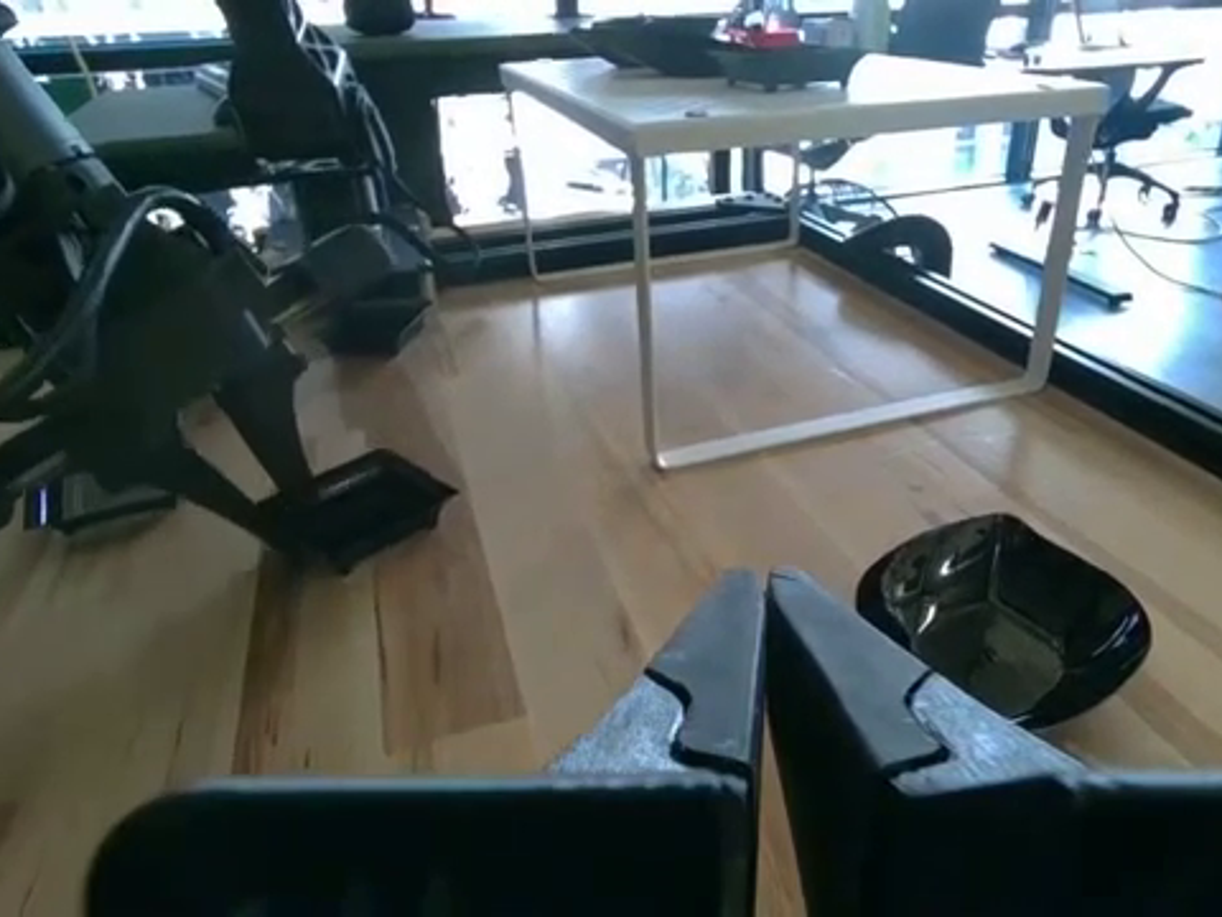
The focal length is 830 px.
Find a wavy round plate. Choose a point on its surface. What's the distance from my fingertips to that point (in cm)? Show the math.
Where the fingertips would meet: pixel (771, 601), depth ≈ 10.9 cm
Wavy round plate: pixel (999, 612), depth ≈ 28.8 cm
Ahead = object depth - fingertip depth = 28.8 - 10.9 = 17.9 cm
Right of the fingertips ≈ 9.7 cm
Down from the fingertips ≈ 3.5 cm
Distance = √(ahead² + right² + down²) = √(17.9² + 9.7² + 3.5²) = 20.7 cm
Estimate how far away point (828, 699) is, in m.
0.072
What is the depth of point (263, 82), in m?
0.513
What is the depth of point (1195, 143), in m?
4.095
